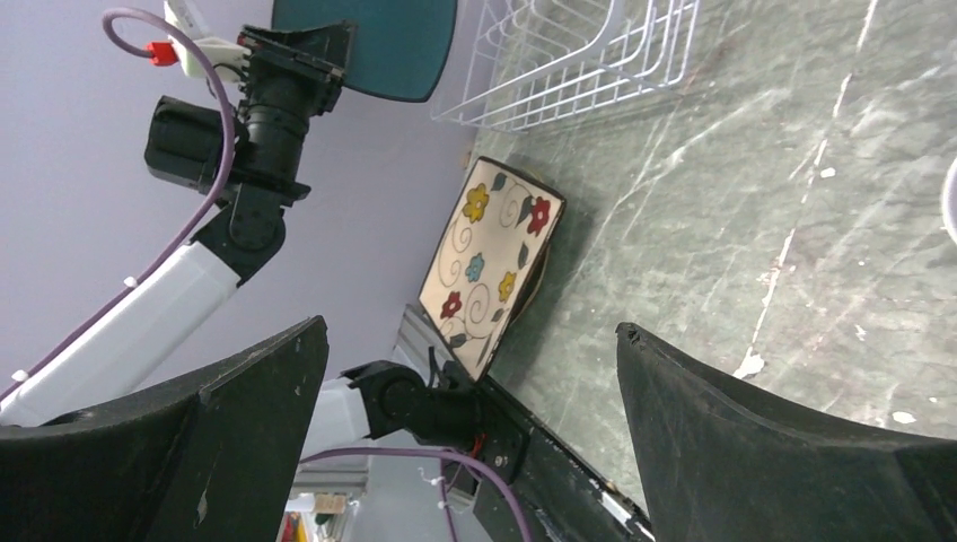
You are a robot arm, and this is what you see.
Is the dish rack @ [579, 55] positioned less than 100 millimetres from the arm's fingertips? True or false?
False.
